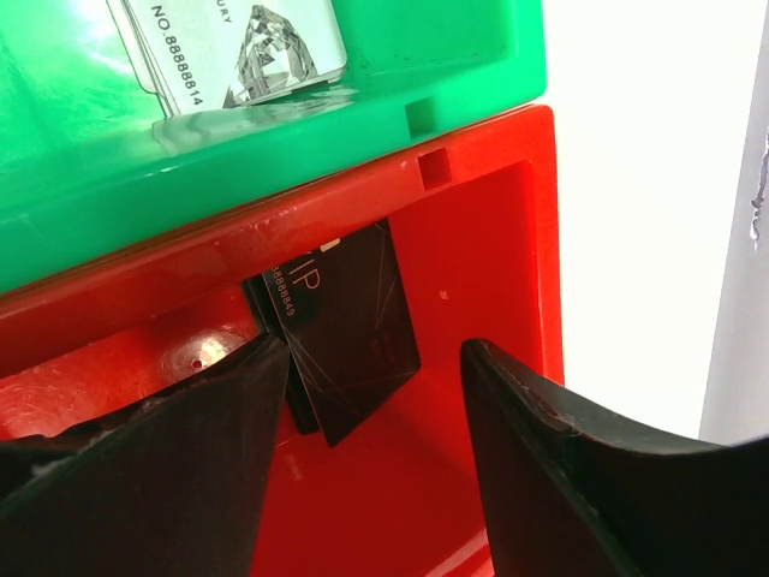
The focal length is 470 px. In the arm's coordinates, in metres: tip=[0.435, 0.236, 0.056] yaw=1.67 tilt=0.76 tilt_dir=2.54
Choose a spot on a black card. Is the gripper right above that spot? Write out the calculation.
Black card: pixel (338, 297)
Spot straight below the gripper: (337, 317)
Error right in the picture ≈ 0.001 m
Error up in the picture ≈ 0.007 m
Picture right, in the arm's axes = (cos(yaw), sin(yaw)) = (cos(1.67), sin(1.67)) = (-0.099, 0.995)
Picture up, in the arm's axes = (-sin(yaw), cos(yaw)) = (-0.995, -0.099)
Move = error right * picture right + error up * picture up = 0.001 * (-0.099, 0.995) + 0.007 * (-0.995, -0.099) = (-0.007, 0.000) m
Target = tip + move = (0.435, 0.236) + (-0.007, 0.000) = (0.428, 0.236) m
Distance to move = sqrt((-0.007)^2 + 0.000^2) = 0.007 m
Lined up (within 0.02 m)? 0.007 < 0.02, so yes
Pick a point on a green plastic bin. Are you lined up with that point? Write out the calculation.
Green plastic bin: pixel (100, 174)
Spot straight below the gripper: (337, 317)
Error right in the picture ≈ -0.069 m
Error up in the picture ≈ 0.058 m
Picture right, in the arm's axes = (cos(yaw), sin(yaw)) = (cos(1.67), sin(1.67)) = (-0.099, 0.995)
Picture up, in the arm's axes = (-sin(yaw), cos(yaw)) = (-0.995, -0.099)
Move = error right * picture right + error up * picture up = -0.069 * (-0.099, 0.995) + 0.058 * (-0.995, -0.099) = (-0.051, -0.074) m
Target = tip + move = (0.435, 0.236) + (-0.051, -0.074) = (0.384, 0.162) m
Distance to move = sqrt((-0.051)^2 + (-0.074)^2) = 0.090 m
Lined up (within 0.02 m)? 0.090 >= 0.02, so no
